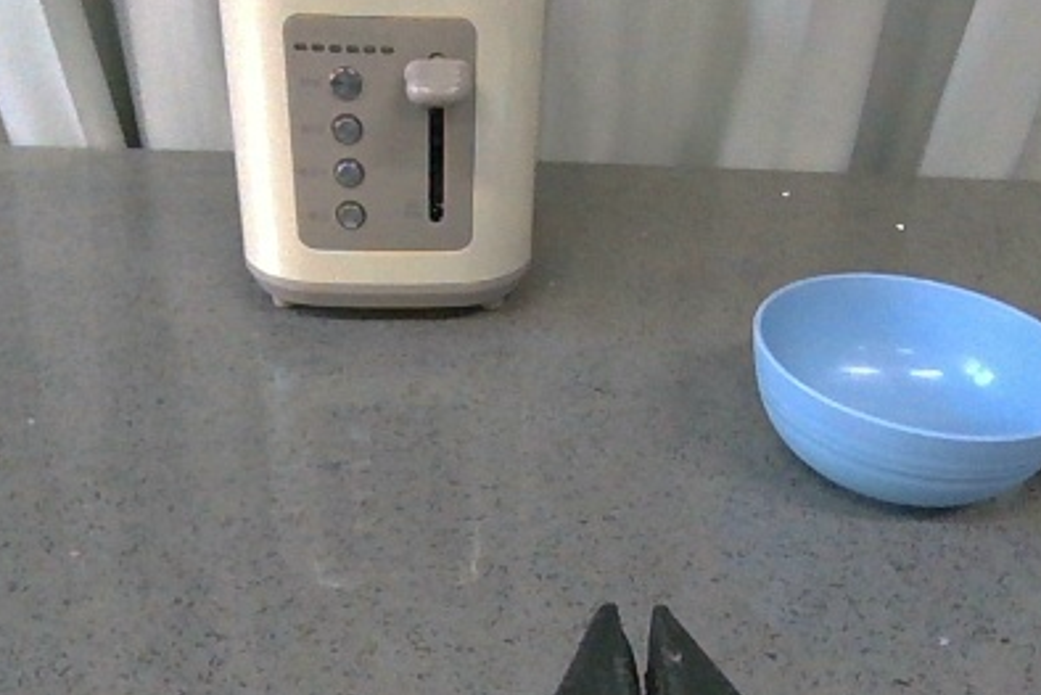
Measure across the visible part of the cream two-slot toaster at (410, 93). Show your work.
Real size ≈ 14.1 cm
Edges: (231, 93), (537, 93)
Apparent size = 537 - 231 = 306 px
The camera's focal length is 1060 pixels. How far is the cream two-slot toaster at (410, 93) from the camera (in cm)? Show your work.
Depth = focal length · real size / apparent size = 1060 · 14.1 / 306 = 48.8 cm
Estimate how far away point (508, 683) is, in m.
0.340
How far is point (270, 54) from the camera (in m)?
0.463
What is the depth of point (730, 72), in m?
0.742
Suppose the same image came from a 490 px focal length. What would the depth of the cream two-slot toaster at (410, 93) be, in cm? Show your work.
Depth = focal length · real size / apparent size = 490 · 14.1 / 306 = 22.6 cm
